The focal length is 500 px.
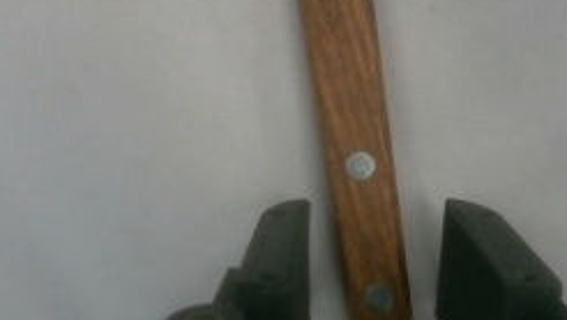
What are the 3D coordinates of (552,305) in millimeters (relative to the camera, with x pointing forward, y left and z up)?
(64, -37, -20)

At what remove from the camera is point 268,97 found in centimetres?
11.8

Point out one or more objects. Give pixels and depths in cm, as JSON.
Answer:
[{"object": "handle", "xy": [351, 102], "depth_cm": 10.5}]

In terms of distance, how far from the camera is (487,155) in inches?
4.41

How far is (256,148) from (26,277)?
0.06 meters

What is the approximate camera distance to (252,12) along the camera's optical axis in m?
0.12

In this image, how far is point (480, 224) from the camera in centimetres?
8.1

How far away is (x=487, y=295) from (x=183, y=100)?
8.0 centimetres

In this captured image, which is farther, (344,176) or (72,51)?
(72,51)

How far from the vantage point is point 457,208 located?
0.09 metres

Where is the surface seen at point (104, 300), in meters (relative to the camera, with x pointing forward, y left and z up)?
(0.119, 0.041, -0.033)

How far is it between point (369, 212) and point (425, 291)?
1.03 inches

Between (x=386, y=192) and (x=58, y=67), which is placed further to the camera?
(x=58, y=67)

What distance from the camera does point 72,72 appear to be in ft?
0.40

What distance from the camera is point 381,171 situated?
0.336 feet

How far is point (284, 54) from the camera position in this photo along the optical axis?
0.390 feet

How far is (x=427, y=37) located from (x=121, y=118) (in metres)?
0.07
